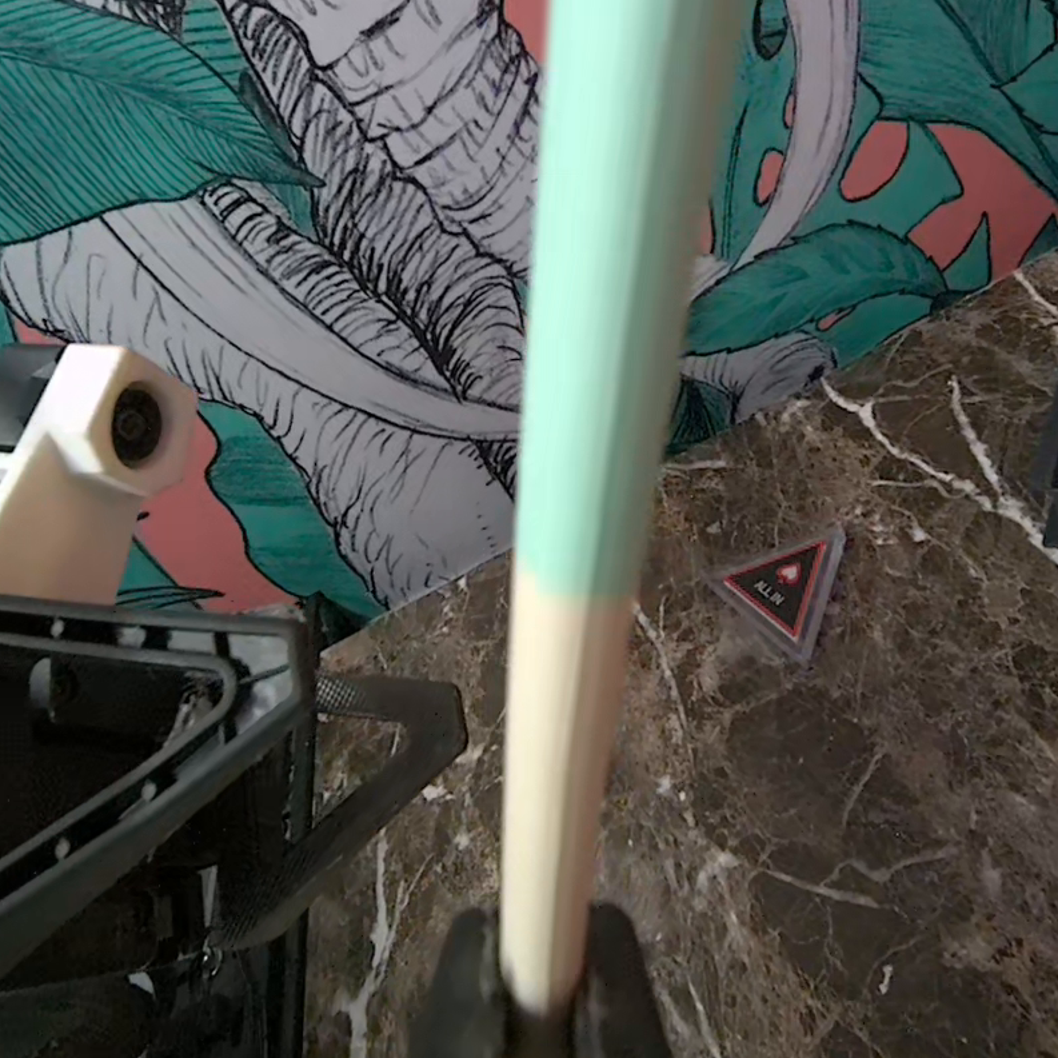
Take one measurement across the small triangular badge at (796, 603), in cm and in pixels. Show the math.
True size ~ 4.5 cm
Opposite edges: (776, 552), (814, 646)
Size in pixels = sqrt((814 - 776)**2 + (646 - 552)**2) = 101 px
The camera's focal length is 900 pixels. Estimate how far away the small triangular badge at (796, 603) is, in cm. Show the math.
Depth = focal length * true size / size in pixels = 900 * 4.5 / 101 = 40.1 cm
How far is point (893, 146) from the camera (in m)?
0.513
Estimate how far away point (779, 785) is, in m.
0.376
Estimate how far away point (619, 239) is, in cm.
5.3
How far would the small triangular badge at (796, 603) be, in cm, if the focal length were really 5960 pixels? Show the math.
Depth = focal length * true size / size in pixels = 5960 * 4.5 / 101 = 265.5 cm
